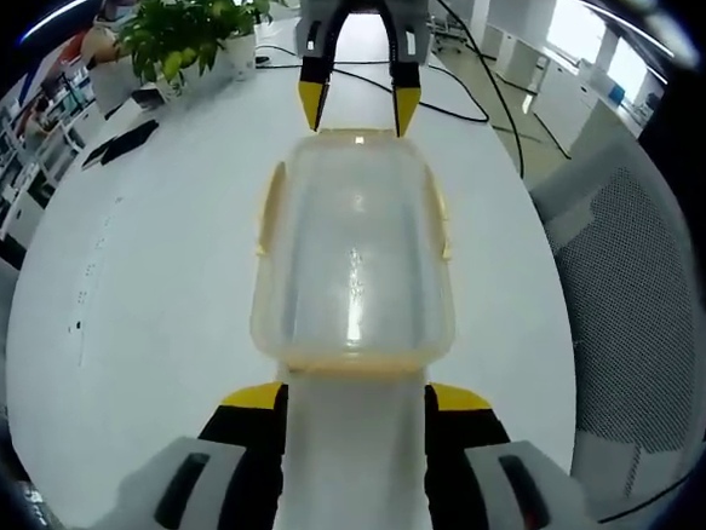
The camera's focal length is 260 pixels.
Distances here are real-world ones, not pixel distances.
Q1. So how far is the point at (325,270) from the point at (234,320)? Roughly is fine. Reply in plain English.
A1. About 88 millimeters apart.

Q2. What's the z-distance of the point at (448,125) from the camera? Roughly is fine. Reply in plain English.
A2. 321 millimeters.

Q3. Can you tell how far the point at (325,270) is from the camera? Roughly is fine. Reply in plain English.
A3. That's 199 millimeters.

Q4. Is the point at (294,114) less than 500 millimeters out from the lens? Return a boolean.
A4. true

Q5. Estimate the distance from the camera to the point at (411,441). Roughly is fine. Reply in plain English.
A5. About 152 millimeters from the camera.

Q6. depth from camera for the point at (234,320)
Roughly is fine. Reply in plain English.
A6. Depth: 195 millimeters.

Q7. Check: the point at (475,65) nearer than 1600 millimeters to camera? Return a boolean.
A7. false

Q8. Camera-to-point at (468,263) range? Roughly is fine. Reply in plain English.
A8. I'd estimate 218 millimeters.

